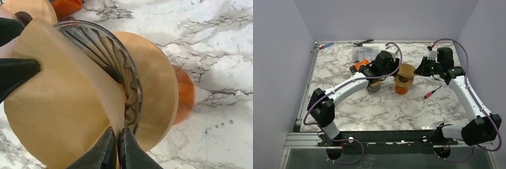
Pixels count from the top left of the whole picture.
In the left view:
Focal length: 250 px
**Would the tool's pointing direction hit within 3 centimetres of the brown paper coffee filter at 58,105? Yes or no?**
No.

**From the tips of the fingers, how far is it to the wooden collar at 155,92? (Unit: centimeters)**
Around 7.5 centimetres to the wooden collar at 155,92.

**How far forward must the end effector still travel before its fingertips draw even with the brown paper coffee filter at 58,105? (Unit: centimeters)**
Around 2.6 centimetres forward.

